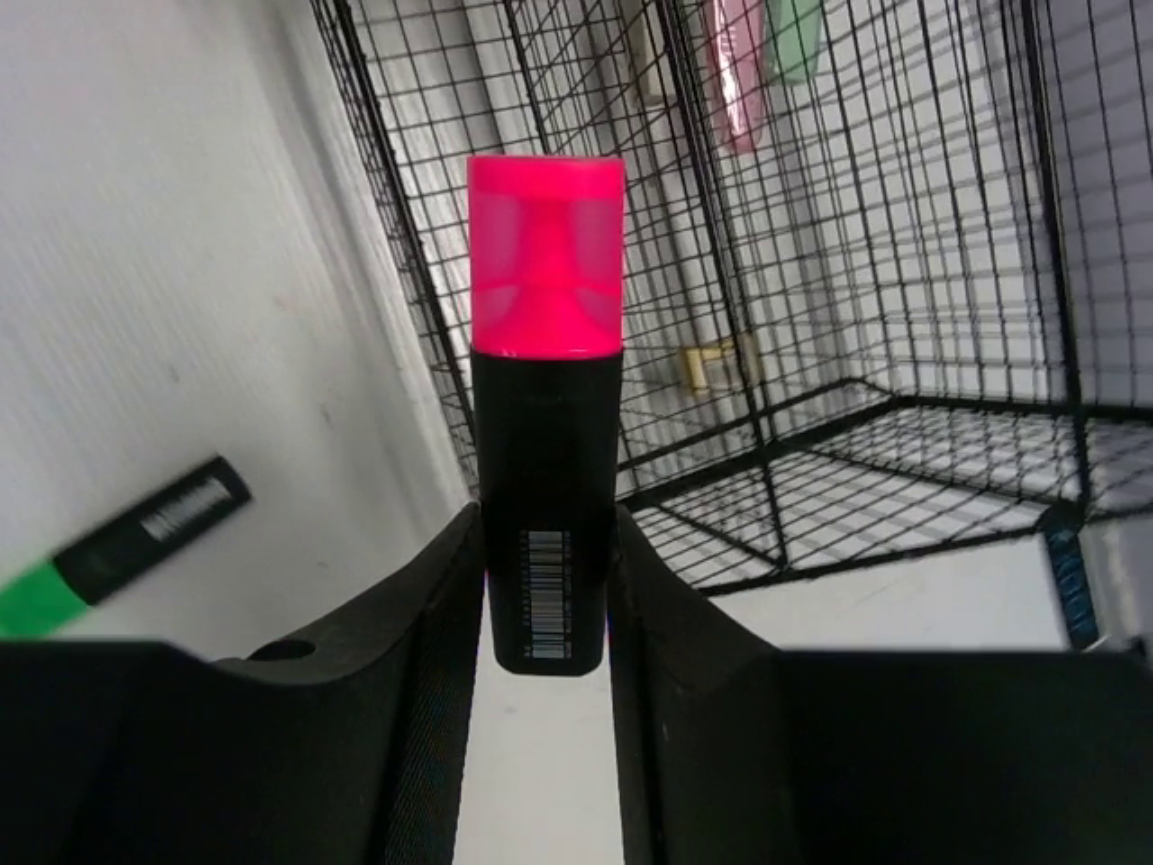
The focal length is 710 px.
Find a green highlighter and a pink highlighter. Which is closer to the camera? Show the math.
Green highlighter: at (65, 584), depth: about 27.4 cm
Pink highlighter: at (546, 215), depth: about 10.8 cm
Compare the depths: 10.8 < 27.4
Answer: pink highlighter
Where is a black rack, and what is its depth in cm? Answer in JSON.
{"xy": [930, 229], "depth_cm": 39.1}
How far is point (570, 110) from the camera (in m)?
0.32
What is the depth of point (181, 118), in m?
0.28
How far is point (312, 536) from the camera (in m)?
0.31
